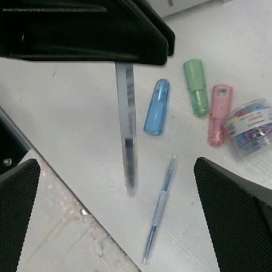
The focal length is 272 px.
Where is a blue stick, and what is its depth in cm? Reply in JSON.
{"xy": [156, 107], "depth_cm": 39.2}
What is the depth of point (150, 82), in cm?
41.8
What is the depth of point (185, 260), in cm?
34.4
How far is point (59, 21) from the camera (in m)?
0.131
